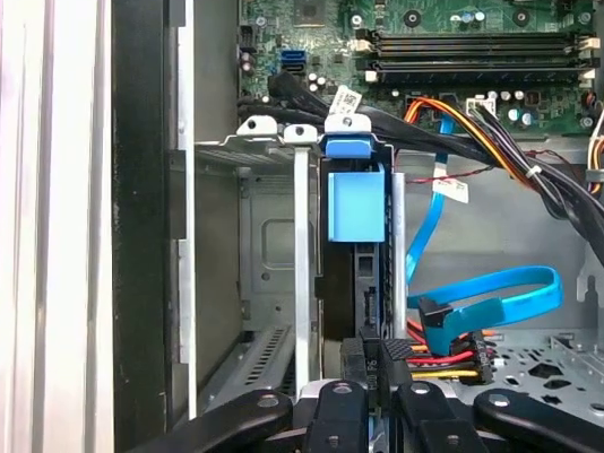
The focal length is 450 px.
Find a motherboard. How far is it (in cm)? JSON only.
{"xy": [390, 6], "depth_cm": 31.0}
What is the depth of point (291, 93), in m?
0.258
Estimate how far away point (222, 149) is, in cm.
19.7
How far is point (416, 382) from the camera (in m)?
0.120
